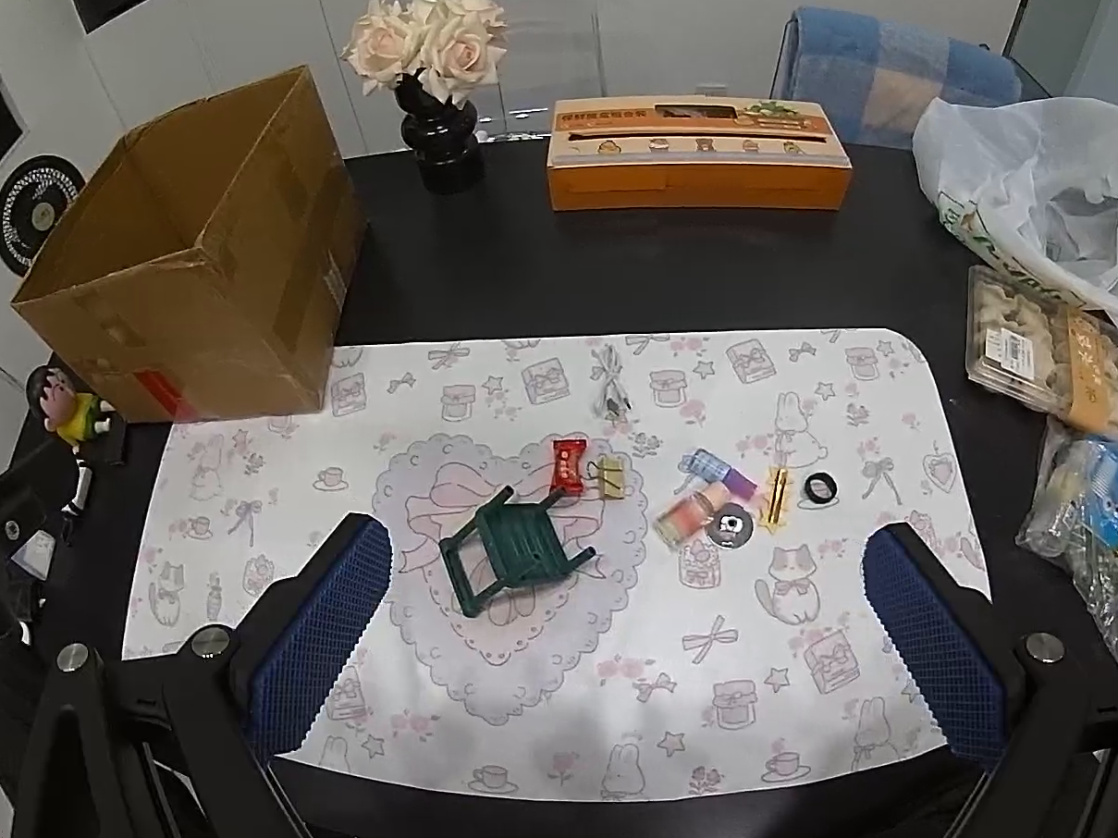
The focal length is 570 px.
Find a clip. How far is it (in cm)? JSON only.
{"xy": [612, 477], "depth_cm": 45.0}
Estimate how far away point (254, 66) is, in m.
1.286
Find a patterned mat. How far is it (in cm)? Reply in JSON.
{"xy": [530, 663], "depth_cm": 36.7}
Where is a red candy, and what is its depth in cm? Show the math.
Position in the image: (568, 463)
Opposite edges: (568, 497), (569, 437)
Span in the image = √((569 − 568)² + (497 − 437)²) = 60 px
Physical span ≈ 4.9 cm
Depth = focal length × physical span / span in the image = 570 × 4.9 / 60 = 46.5 cm
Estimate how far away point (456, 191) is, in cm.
66.0
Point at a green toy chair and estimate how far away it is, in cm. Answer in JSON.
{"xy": [516, 546], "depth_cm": 39.0}
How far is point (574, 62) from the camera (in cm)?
132.7
